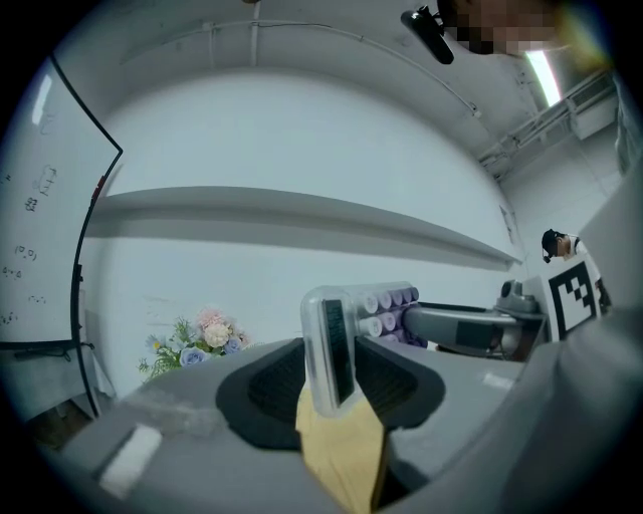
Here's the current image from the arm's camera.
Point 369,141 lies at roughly 0.671 m from the camera.
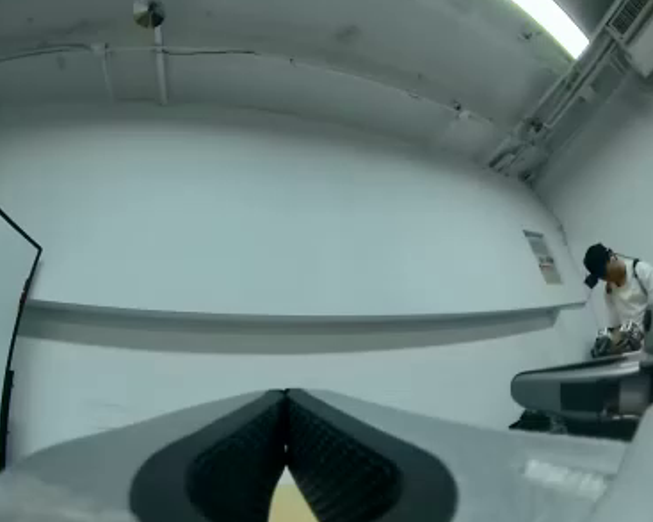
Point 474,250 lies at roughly 1.838 m from the camera.
